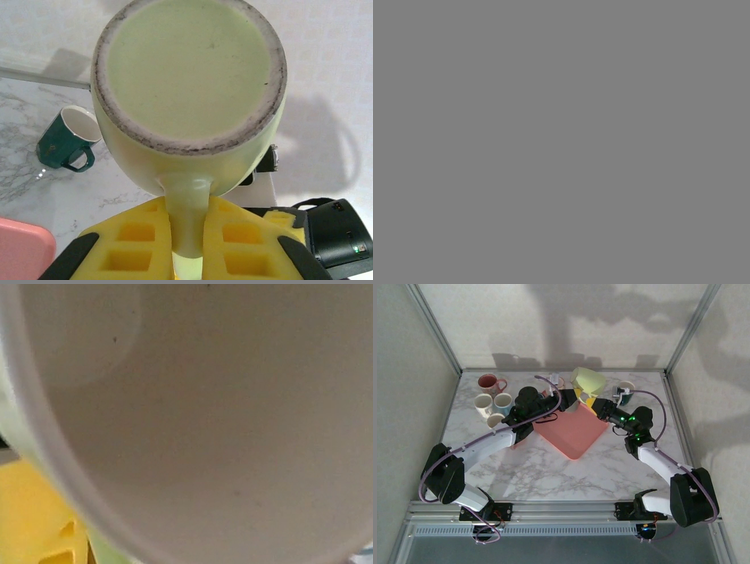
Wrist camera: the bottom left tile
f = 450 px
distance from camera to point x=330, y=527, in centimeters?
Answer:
Approximately 6.8 centimeters.
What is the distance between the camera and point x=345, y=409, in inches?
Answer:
3.3 inches.
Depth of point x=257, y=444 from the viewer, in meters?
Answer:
Maybe 0.088 meters.
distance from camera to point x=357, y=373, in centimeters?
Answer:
I'd estimate 8.7 centimeters.
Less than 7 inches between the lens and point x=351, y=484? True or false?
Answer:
True.
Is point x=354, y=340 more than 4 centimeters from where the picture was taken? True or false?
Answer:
True.
